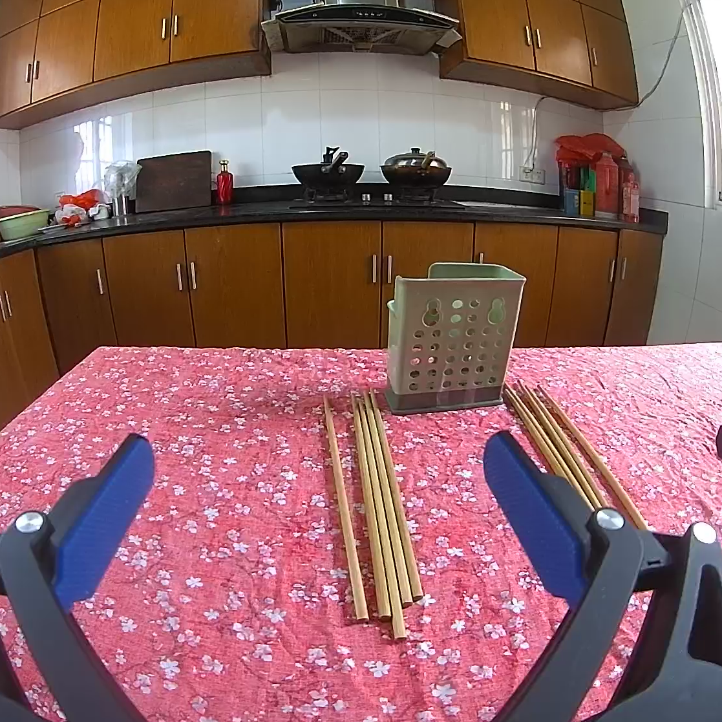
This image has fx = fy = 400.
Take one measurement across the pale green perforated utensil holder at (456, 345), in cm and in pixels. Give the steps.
Actual size ≈ 16.0 cm
Edges: (452, 410), (458, 262)
Size in the image = √((458 − 452)² + (410 − 262)²) = 148 px
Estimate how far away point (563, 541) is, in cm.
6.4
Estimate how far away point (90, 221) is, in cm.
185.1
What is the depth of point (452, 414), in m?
0.400
